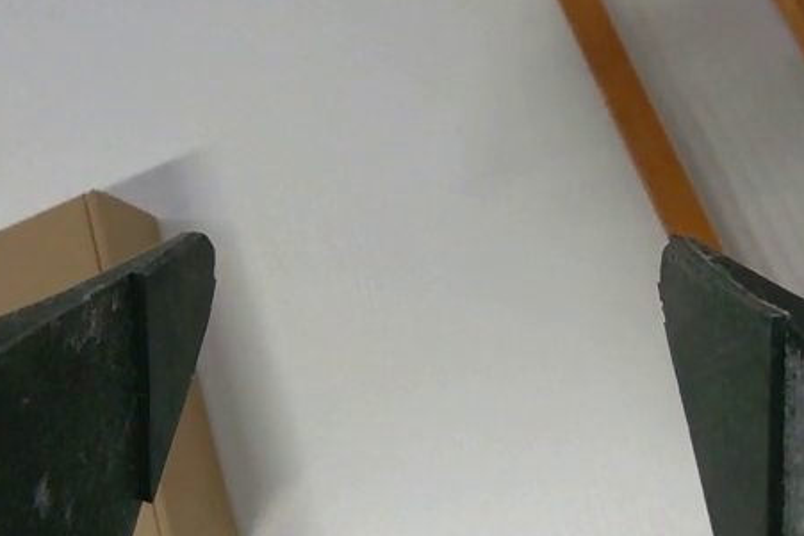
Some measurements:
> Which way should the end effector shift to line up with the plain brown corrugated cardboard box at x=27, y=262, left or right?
left
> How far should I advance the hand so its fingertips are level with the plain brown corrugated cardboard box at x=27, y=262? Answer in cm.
11 cm along the approach axis.
